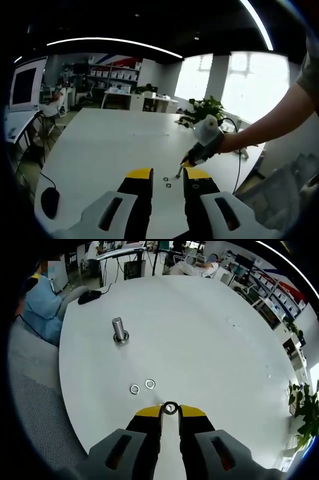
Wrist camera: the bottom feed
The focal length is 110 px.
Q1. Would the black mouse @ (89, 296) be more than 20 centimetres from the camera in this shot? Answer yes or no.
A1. yes

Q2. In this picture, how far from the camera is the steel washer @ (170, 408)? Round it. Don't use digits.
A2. twelve centimetres

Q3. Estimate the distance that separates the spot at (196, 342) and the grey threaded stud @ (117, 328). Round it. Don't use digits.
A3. nineteen centimetres

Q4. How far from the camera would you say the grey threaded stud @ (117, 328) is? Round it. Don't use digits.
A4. eighteen centimetres

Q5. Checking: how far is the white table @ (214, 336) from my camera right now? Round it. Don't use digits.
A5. twenty-eight centimetres

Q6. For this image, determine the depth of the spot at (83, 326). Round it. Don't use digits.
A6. twenty-three centimetres

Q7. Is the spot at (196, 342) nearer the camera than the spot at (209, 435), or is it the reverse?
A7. the spot at (209, 435)

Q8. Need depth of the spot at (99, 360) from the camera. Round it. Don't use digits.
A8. nineteen centimetres

